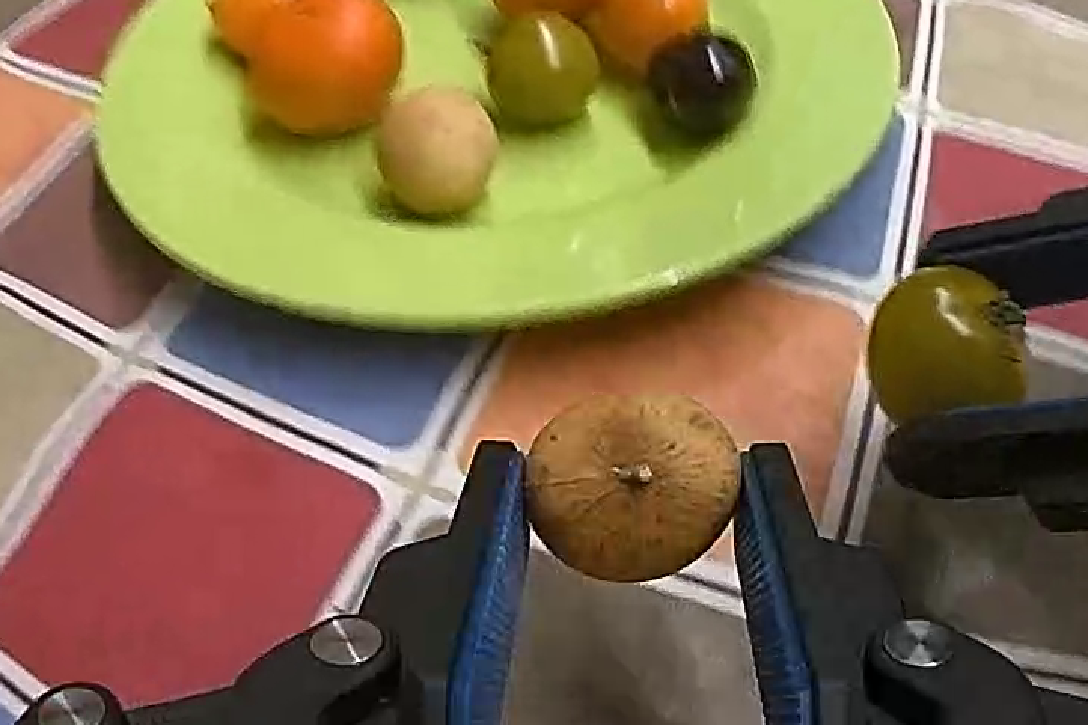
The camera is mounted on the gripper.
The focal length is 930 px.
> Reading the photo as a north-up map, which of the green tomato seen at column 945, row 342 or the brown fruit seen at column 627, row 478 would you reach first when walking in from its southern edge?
The brown fruit.
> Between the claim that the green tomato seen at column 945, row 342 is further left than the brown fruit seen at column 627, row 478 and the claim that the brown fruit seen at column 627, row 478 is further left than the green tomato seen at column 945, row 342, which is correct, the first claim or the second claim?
The second claim.
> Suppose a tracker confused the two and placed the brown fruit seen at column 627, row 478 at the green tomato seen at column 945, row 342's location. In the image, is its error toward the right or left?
Right.
